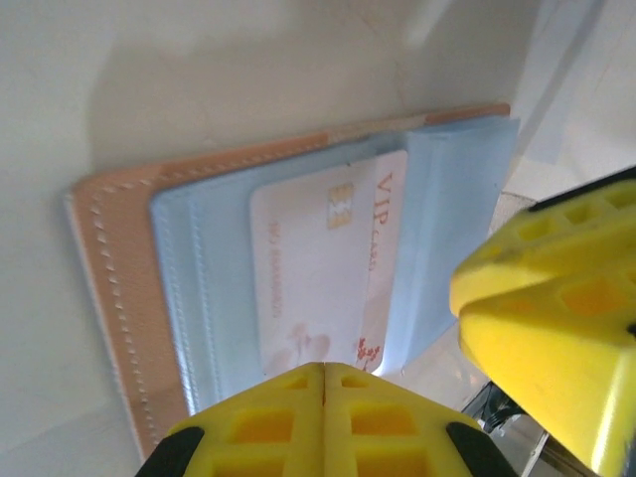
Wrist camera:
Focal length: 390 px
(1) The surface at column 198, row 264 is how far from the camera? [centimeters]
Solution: 8.4 cm
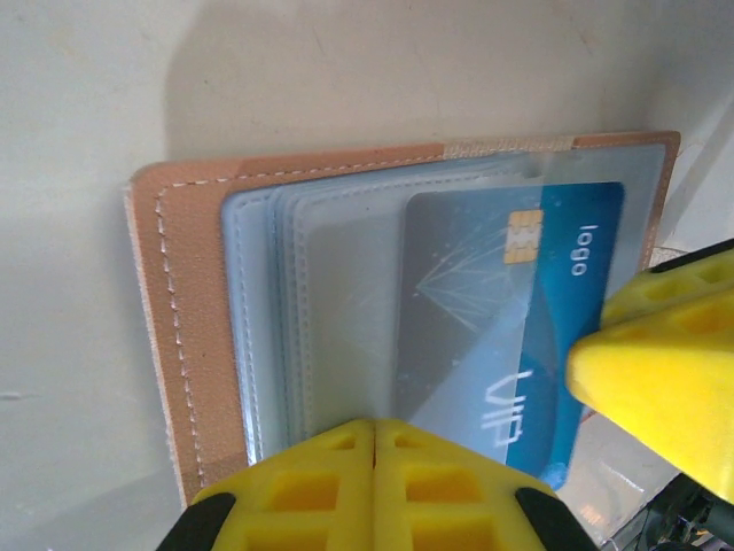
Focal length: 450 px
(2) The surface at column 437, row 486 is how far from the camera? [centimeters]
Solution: 7.2 cm
